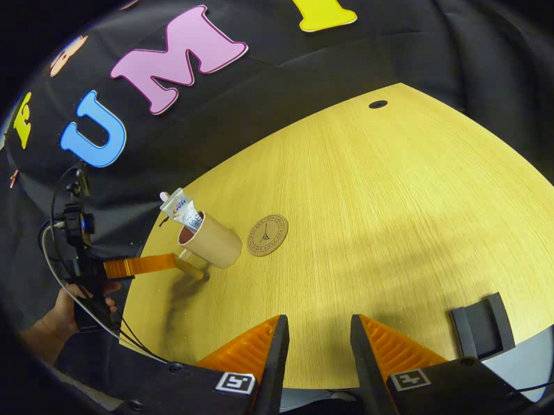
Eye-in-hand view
the spot at column 178, row 201 compared to the spot at column 137, row 218, nearer ... spot at column 178, row 201
the spot at column 443, row 154-the spot at column 173, row 336 closer to camera ... spot at column 443, row 154
depth reading for the spot at column 326, row 254 (centimeters) ... 28
the spot at column 308, row 149 distance from the spot at column 173, row 336 (centimeters) ... 56
the spot at column 308, row 149/the spot at column 457, row 117 farther from lens ... spot at column 308, row 149
real distance the spot at column 457, row 117 to the spot at column 326, row 254 (centimeters) ... 40
the spot at column 443, row 154 ↔ the spot at column 137, row 218 distance (centimeters) ... 124
